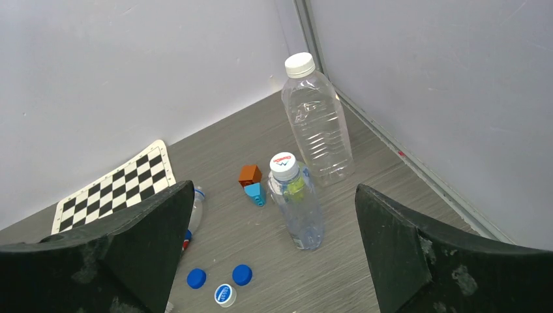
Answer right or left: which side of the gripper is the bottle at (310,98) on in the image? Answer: right
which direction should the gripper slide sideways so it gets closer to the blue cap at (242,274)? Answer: left
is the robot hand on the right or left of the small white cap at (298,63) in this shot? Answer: left
